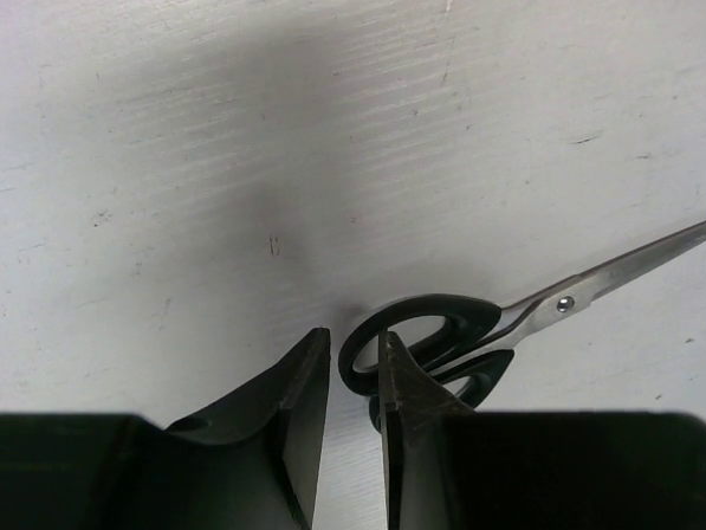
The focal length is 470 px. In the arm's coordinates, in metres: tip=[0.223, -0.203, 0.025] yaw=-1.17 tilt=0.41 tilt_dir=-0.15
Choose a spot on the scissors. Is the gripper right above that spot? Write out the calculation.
Scissors: at (451, 355)
Where the gripper would land: (344, 313)
Error right in the image ≈ 0.040 m
Error up in the image ≈ -0.021 m
Image right, in the arm's axes = (cos(yaw), sin(yaw)) = (cos(-1.17), sin(-1.17)) = (0.390, -0.921)
Image up, in the arm's axes = (-sin(yaw), cos(yaw)) = (0.921, 0.390)
Move = error right · image right + error up · image up = 0.040 · (0.390, -0.921) + (-0.021) · (0.921, 0.390) = (-0.004, -0.045) m
New position = tip + move = (0.223, -0.203) + (-0.004, -0.045) = (0.219, -0.248) m
Distance to move = √((-0.004)² + (-0.045)²) = 0.045 m
Lined up (within 0.02 m)? 0.045 ≥ 0.02, so no
